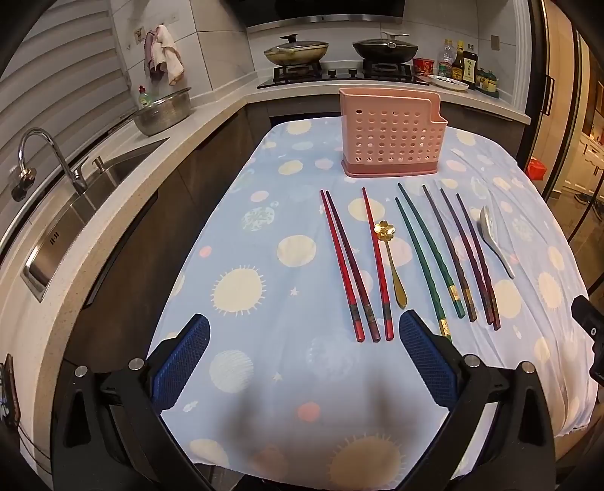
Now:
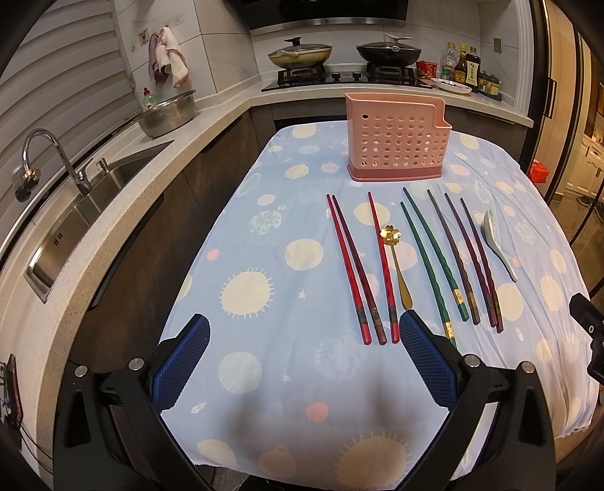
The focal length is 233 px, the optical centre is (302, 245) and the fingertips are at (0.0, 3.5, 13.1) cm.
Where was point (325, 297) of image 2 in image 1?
[317, 294]
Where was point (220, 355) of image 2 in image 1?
[212, 354]
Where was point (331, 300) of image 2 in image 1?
[323, 297]
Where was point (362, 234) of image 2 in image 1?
[356, 230]
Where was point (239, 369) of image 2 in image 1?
[231, 367]
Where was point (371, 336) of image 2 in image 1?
[364, 334]
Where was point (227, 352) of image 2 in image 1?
[218, 350]
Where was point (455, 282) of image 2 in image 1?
[450, 279]
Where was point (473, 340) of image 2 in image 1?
[469, 338]
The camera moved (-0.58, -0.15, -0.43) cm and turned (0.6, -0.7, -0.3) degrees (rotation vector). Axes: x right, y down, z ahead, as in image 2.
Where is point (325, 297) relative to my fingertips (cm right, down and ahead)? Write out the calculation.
In image 1: (317, 294)
Lens distortion: small
Without the rotation = (317, 294) rotated by (-0.6, 0.7, 0.3) degrees = (320, 297)
Shift in x = 320 - 325 = -5 px, too small to triangulate
Depth: about 25.2 cm
Right of the camera: about 2.6 cm
Down from the camera: about 5.8 cm
Offset = (right, down, depth) - fingertips = (2.6, 5.8, 25.2) - (0.0, 3.5, 13.1) = (2.6, 2.3, 12.1) cm
Would closing now pinch that exact spot? no
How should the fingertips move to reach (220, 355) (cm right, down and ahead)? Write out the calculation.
In image 1: (212, 354)
Lens distortion: too large to triangulate
Depth: about 21.9 cm
Right of the camera: about -8.8 cm
Down from the camera: about 11.9 cm
Offset = (right, down, depth) - fingertips = (-8.8, 11.9, 21.9) - (0.0, 3.5, 13.1) = (-8.8, 8.4, 8.8) cm
Would closing now pinch that exact spot? no
